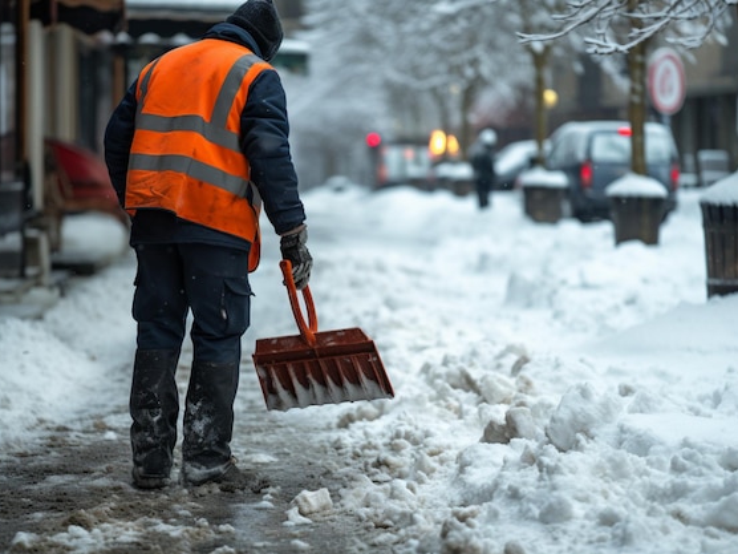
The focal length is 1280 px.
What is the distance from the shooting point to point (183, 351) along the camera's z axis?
903 centimetres

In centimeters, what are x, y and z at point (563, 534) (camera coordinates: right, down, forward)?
(60, 79, 394)

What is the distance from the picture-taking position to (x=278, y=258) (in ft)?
55.6

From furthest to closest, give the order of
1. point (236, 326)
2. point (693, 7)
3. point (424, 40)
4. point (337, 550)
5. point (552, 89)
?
point (552, 89)
point (424, 40)
point (693, 7)
point (236, 326)
point (337, 550)

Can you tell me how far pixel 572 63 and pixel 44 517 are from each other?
78.7 feet

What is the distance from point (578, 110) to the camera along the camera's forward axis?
158ft

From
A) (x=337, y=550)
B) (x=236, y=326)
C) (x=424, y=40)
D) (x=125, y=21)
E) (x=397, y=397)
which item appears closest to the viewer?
(x=337, y=550)

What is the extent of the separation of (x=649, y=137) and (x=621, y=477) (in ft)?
58.8

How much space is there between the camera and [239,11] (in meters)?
5.13

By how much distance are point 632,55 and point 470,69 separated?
15.9 meters

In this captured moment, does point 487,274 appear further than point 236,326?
Yes

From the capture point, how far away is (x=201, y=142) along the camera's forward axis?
4741mm

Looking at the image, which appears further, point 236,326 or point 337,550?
point 236,326

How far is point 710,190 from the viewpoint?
834 centimetres

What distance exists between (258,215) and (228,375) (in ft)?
2.05

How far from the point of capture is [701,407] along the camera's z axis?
5.37 meters

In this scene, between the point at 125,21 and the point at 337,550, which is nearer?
the point at 337,550

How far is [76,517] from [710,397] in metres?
2.84

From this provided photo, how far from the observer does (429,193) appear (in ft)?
139

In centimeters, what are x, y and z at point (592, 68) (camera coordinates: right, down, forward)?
(808, -752, 4625)

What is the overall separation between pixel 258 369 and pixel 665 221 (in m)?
16.4

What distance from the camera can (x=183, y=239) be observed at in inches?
188

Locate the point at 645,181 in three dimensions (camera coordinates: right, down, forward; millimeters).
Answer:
(3139, -1084, 14526)
